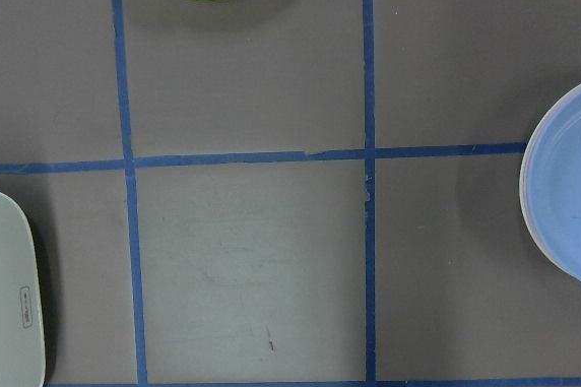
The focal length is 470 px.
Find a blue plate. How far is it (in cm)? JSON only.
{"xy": [570, 168], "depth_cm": 45.3}
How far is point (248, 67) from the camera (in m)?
0.458
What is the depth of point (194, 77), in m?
0.461
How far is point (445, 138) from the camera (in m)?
0.460
